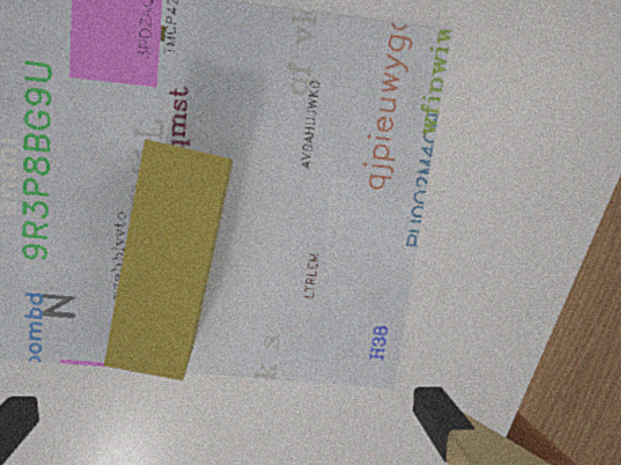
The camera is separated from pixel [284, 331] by 0.332 m.
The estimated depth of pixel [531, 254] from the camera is 0.354 m.
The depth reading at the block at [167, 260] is 0.253 m.
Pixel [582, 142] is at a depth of 0.345 m.
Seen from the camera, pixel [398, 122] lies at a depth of 0.320 m.
